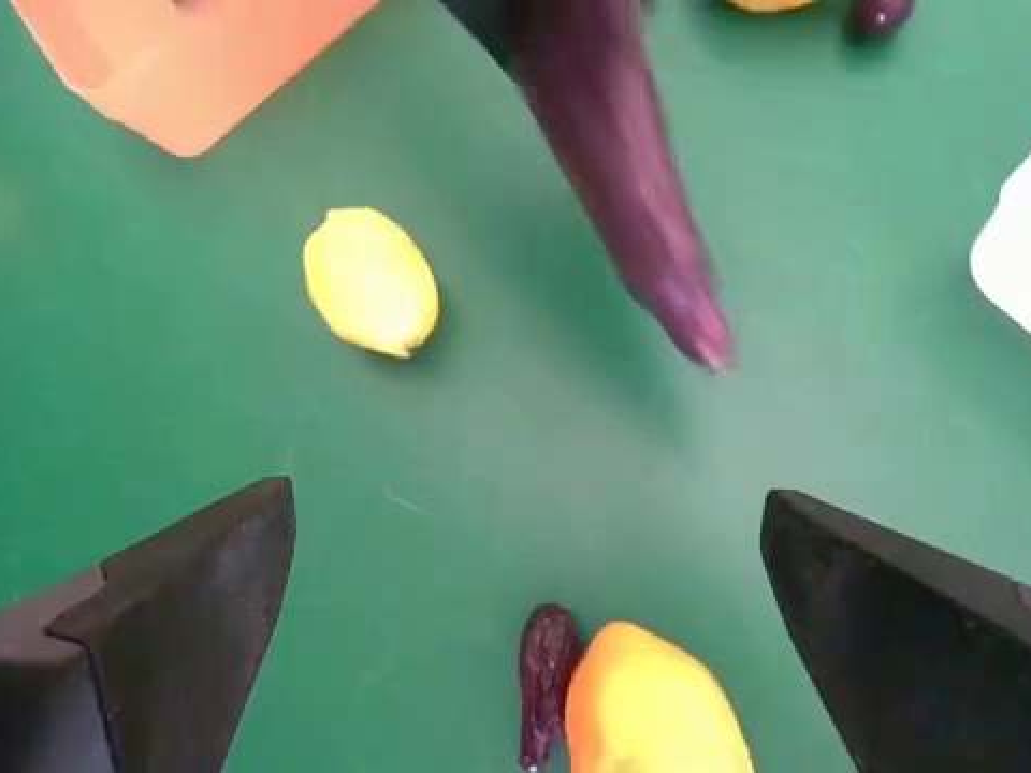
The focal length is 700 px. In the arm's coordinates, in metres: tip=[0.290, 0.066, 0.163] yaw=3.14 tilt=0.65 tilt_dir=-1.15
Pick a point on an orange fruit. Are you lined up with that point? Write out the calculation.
Orange fruit: pixel (651, 722)
Spot straight below the gripper: (633, 535)
Error right in the picture ~ 0.007 m
Error up in the picture ~ -0.056 m
Picture right, in the arm's axes = (cos(yaw), sin(yaw)) = (cos(3.14), sin(3.14)) = (-1.000, 0.002)
Picture up, in the arm's axes = (-sin(yaw), cos(yaw)) = (-0.002, -1.000)
Move = error right * picture right + error up * picture up = 0.007 * (-1.000, 0.002) + (-0.056) * (-0.002, -1.000) = (-0.007, 0.056) m
New position = tip + move = (0.290, 0.066) + (-0.007, 0.056) = (0.283, 0.122) m
Distance to move = sqrt((-0.007)**2 + 0.056**2) = 0.056 m
Lined up (within 0.02 m)? 0.056 >= 0.02, so no
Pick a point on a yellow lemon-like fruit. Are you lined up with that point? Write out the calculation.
Yellow lemon-like fruit: pixel (370, 280)
Spot straight below the gripper: (633, 535)
Error right in the picture ~ -0.091 m
Error up in the picture ~ 0.097 m
Picture right, in the arm's axes = (cos(yaw), sin(yaw)) = (cos(3.14), sin(3.14)) = (-1.000, 0.002)
Picture up, in the arm's axes = (-sin(yaw), cos(yaw)) = (-0.002, -1.000)
Move = error right * picture right + error up * picture up = -0.091 * (-1.000, 0.002) + 0.097 * (-0.002, -1.000) = (0.091, -0.097) m
New position = tip + move = (0.290, 0.066) + (0.091, -0.097) = (0.381, -0.031) m
Distance to move = sqrt(0.091**2 + (-0.097)**2) = 0.133 m
Lined up (within 0.02 m)? 0.133 >= 0.02, so no
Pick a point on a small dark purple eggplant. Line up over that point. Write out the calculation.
Small dark purple eggplant: pixel (550, 643)
Spot straight below the gripper: (633, 535)
Error right in the picture ~ -0.029 m
Error up in the picture ~ -0.038 m
Picture right, in the arm's axes = (cos(yaw), sin(yaw)) = (cos(3.14), sin(3.14)) = (-1.000, 0.002)
Picture up, in the arm's axes = (-sin(yaw), cos(yaw)) = (-0.002, -1.000)
Move = error right * picture right + error up * picture up = -0.029 * (-1.000, 0.002) + (-0.038) * (-0.002, -1.000) = (0.029, 0.038) m
New position = tip + move = (0.290, 0.066) + (0.029, 0.038) = (0.319, 0.104) m
Distance to move = sqrt(0.029**2 + 0.038**2) = 0.048 m
Already lined up (within 0.02 m)? 0.048 >= 0.02, so no
